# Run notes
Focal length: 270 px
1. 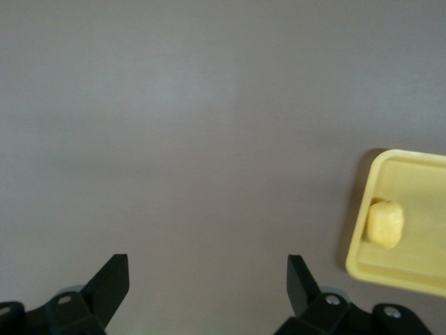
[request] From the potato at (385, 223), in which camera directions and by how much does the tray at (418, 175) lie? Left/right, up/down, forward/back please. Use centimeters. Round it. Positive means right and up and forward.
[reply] 7, 8, 1
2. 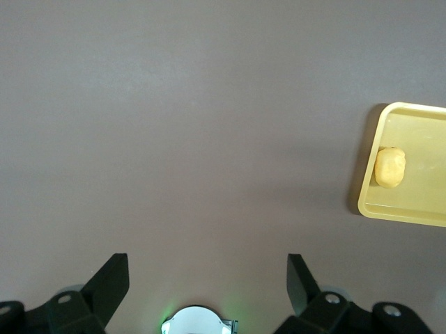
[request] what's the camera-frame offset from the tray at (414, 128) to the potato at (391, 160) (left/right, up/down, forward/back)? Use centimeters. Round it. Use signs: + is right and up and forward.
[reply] -6, -7, -2
